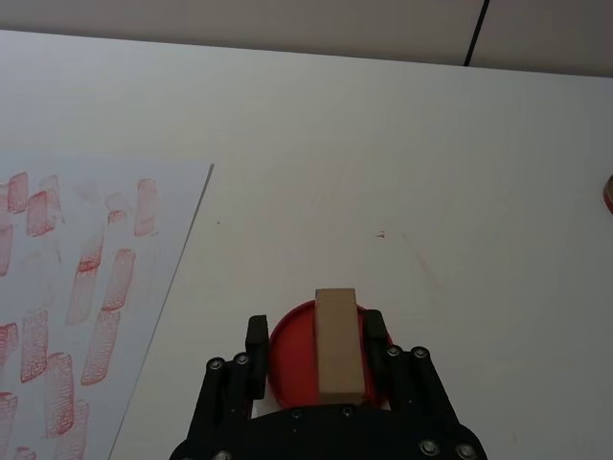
Camera-to-paper near (x=86, y=288) range?
A) 10.2 cm
B) 22.1 cm
B) 22.1 cm
How far does the camera sit from the point at (x=473, y=45)?
A) 32.3 cm
B) 9.0 cm
C) 61.1 cm
D) 17.1 cm
A) 32.3 cm
Which is further off, the stamp near (x=337, y=346) or the point at (x=514, y=163)?
A) the stamp near (x=337, y=346)
B) the point at (x=514, y=163)
B) the point at (x=514, y=163)
Which has more distance from the camera: the point at (x=562, y=145) or the point at (x=255, y=34)?
A) the point at (x=562, y=145)
B) the point at (x=255, y=34)
B) the point at (x=255, y=34)
depth of the point at (x=287, y=414)
A) 11.2 cm
B) 22.8 cm
A) 11.2 cm
Would you say the point at (x=338, y=119) lies more than 50 cm from where the camera is?
A) No
B) Yes
A) No
